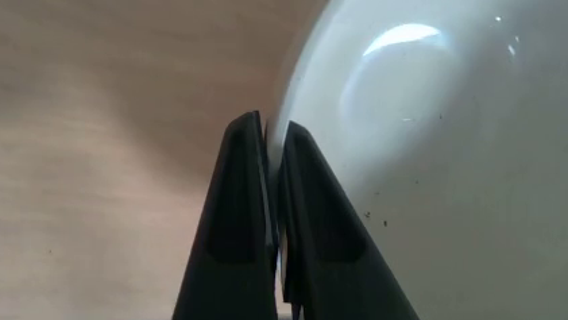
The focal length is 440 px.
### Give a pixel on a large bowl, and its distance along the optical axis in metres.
(479, 146), 0.169 metres

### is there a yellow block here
No

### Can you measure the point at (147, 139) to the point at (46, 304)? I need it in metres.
0.063

